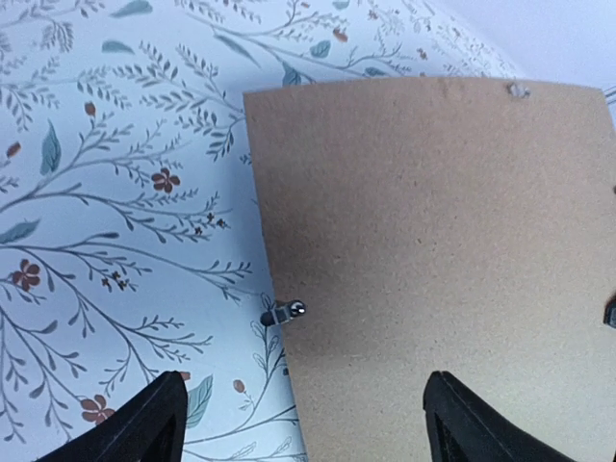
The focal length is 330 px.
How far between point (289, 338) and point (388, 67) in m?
0.25

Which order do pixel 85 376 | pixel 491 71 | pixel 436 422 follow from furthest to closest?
pixel 491 71 > pixel 85 376 > pixel 436 422

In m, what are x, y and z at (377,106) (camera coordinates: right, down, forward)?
(0.042, -0.069, 0.178)

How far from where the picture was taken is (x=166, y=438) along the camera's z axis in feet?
0.26

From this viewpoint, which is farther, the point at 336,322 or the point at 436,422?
the point at 336,322

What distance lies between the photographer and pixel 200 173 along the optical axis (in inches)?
6.81

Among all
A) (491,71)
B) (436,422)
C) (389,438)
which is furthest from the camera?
(491,71)

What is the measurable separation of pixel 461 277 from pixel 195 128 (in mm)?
175

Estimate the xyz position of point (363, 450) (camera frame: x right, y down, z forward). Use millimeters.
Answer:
(34, 133, 161)

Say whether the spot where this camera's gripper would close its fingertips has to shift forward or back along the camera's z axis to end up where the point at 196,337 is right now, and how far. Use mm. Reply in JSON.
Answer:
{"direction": "forward", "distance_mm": 60}

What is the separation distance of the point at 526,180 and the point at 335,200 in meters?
0.13

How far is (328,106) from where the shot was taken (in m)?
0.18

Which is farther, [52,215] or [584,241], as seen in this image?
[584,241]

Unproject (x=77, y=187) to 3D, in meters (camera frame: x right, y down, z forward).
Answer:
(-0.117, -0.020, 0.140)

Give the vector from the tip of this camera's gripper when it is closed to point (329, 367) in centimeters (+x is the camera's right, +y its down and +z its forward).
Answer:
(1.3, 2.5, 7.3)

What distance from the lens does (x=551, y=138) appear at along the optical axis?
17.8 cm

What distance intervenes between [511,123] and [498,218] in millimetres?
66

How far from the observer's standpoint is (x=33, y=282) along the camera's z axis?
12.0cm

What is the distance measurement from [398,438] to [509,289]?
112 mm

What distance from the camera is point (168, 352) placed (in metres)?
0.15

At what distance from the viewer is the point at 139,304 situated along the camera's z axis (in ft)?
0.47

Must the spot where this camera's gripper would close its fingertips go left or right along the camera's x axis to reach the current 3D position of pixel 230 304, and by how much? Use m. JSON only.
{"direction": "left", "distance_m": 0.040}

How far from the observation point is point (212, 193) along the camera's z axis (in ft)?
0.57

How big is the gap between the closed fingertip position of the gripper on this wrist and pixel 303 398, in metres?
0.08

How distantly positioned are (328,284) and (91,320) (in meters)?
0.12

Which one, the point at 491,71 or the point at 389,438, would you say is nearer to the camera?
the point at 389,438

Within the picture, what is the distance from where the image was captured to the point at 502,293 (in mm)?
171
